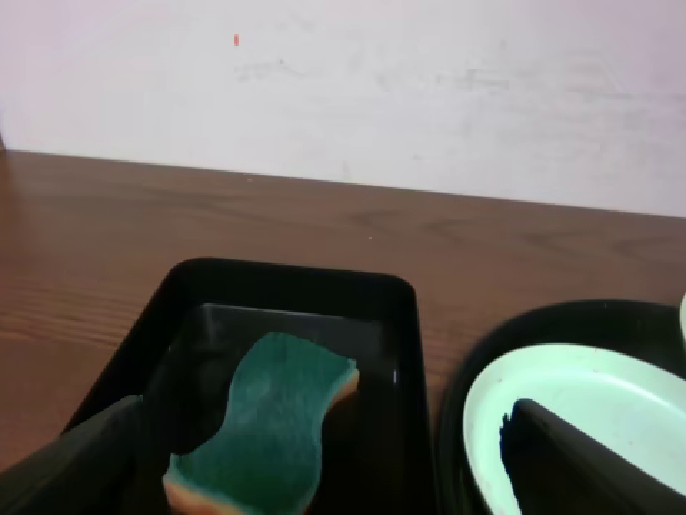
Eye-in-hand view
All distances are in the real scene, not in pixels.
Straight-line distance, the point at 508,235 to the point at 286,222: 248 mm.
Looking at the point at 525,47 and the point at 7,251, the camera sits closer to the point at 7,251.
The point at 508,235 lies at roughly 524 mm from the camera.
